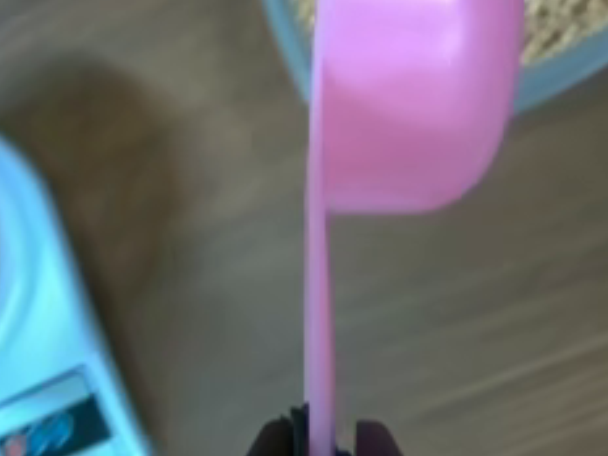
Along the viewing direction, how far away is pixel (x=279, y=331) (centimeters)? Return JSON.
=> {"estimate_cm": 41.8}
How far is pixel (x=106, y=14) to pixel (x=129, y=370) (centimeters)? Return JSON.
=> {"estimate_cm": 18.7}
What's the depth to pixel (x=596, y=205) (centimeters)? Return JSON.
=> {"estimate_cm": 37.4}
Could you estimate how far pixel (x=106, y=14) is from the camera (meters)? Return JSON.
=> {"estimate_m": 0.448}
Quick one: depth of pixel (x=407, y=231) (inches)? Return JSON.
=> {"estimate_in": 15.7}
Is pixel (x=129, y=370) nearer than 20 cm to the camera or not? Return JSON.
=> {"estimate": false}
